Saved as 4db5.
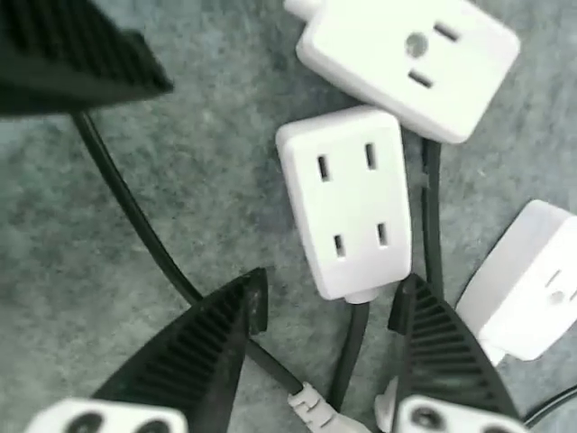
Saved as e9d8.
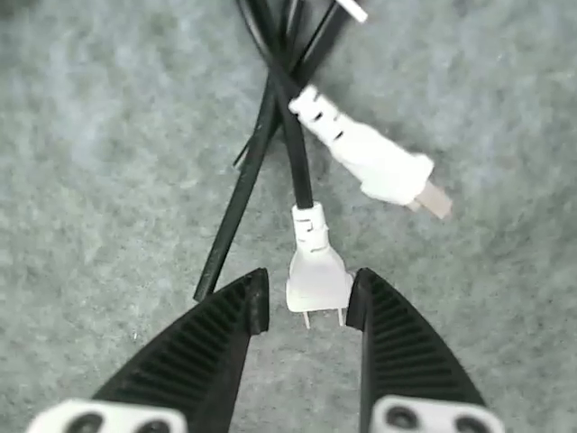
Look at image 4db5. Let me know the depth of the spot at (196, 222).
About 0.13 metres
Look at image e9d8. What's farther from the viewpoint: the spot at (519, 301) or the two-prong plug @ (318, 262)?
The spot at (519, 301)
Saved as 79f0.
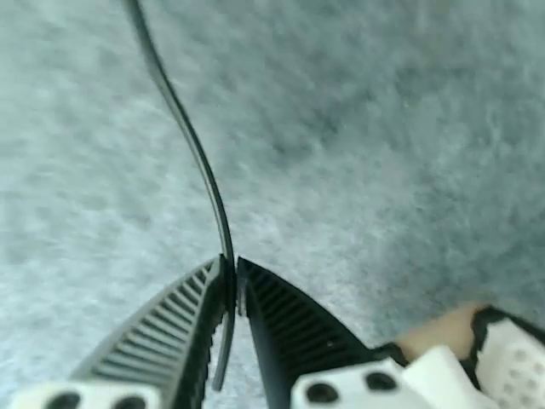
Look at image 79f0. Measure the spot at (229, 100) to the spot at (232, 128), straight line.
About 0.01 metres
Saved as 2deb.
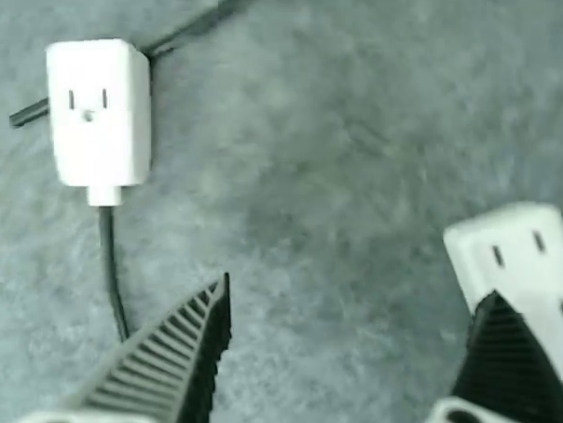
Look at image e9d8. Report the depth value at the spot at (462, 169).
About 0.13 metres
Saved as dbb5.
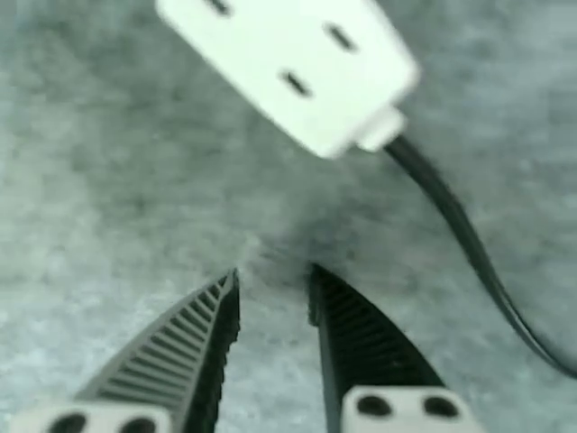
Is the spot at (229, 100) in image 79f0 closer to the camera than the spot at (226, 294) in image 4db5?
No
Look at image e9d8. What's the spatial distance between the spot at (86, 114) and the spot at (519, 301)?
About 0.17 metres
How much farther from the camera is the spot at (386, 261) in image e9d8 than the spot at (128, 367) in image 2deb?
0.06 metres
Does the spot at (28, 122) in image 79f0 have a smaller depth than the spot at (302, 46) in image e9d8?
No
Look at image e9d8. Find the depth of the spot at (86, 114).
About 0.13 metres
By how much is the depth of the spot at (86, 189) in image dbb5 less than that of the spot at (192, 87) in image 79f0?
0.05 metres
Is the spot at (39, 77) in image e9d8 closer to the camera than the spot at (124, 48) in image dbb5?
No
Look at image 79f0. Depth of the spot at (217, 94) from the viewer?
About 0.15 metres
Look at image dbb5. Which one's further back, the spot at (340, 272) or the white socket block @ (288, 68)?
The spot at (340, 272)
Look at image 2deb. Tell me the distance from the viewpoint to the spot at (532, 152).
About 0.12 metres
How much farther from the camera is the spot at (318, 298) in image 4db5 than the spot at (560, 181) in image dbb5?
0.04 metres
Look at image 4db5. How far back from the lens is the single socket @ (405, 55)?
About 0.10 metres
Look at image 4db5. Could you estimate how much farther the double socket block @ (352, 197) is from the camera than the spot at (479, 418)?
About 0.04 metres
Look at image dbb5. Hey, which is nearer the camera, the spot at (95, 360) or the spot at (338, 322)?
The spot at (338, 322)
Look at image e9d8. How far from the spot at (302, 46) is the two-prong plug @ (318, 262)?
About 0.07 metres
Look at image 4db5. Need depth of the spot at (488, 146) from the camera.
About 0.14 metres
